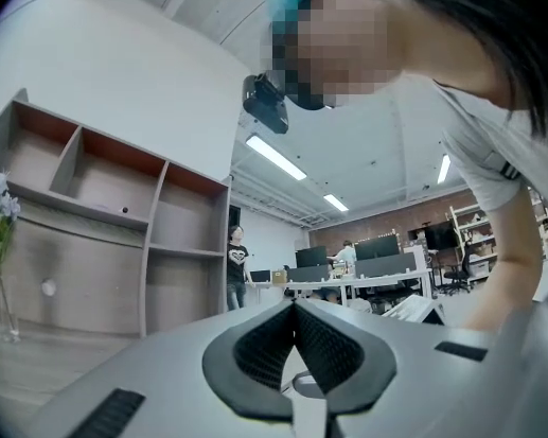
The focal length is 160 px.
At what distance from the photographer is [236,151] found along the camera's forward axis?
246.4cm

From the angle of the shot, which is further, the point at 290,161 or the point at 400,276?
the point at 290,161

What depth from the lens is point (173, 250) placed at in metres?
0.44

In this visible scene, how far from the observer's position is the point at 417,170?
2.67 meters

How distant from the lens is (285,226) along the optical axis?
15.955 ft

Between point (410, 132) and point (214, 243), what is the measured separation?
121.27 inches

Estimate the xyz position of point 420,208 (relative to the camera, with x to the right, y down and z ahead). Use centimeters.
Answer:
(405.7, -35.9, 340.7)

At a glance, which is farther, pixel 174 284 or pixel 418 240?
pixel 418 240

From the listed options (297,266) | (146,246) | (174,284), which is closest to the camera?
(146,246)

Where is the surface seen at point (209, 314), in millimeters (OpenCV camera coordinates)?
(-258, 363, 545)

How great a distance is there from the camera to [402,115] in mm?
1517

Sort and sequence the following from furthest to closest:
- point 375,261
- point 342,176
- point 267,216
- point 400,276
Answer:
point 267,216, point 342,176, point 375,261, point 400,276

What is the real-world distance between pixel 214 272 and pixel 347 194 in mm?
4009

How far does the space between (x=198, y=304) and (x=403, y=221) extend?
4.97 m

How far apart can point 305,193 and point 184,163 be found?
128.34 inches

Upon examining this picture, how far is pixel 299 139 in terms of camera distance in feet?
7.63

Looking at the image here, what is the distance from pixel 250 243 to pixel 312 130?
2.82 m

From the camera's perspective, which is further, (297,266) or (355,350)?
(297,266)

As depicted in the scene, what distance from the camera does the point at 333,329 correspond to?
0.209ft

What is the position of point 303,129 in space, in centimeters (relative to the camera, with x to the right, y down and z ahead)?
(40.5, -130.4, 214.7)

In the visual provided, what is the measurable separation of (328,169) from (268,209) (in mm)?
1833

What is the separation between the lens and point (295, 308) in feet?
0.32

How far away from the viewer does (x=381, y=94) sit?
1.48 meters
